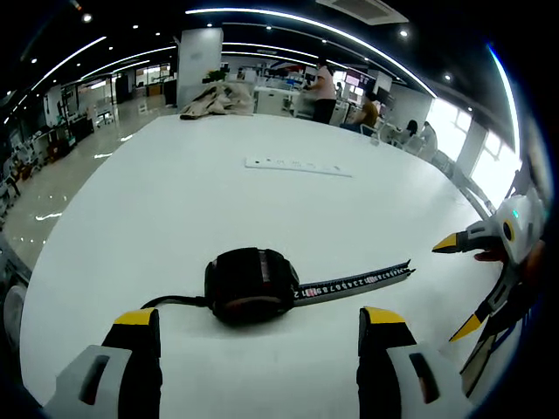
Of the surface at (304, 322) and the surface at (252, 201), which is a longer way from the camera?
The surface at (252, 201).

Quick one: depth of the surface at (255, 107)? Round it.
264 cm.

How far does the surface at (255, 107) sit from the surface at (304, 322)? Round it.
316 cm.

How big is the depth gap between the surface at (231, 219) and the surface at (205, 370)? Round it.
16 cm.

